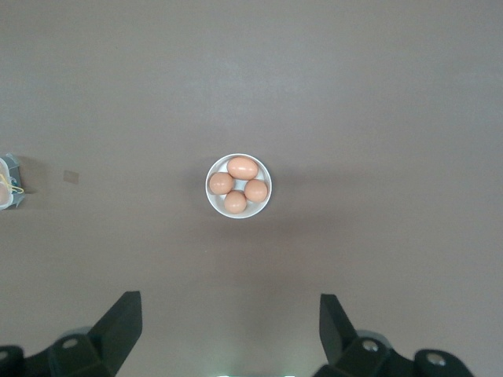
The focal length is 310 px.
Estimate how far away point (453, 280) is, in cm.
63.3
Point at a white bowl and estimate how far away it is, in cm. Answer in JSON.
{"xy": [252, 208], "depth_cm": 56.4}
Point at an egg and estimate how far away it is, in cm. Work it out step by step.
Position in the image: (241, 168)
Edges: (228, 163), (257, 173)
Size in pixels = sqrt((257 - 228)**2 + (173 - 163)**2) = 31 px
Actual size ~ 5.5 cm
Depth = focal length * actual size / size in pixels = 310 * 5.5 / 31 = 55.0 cm
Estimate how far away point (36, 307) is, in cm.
65.9
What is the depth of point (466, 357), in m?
0.673
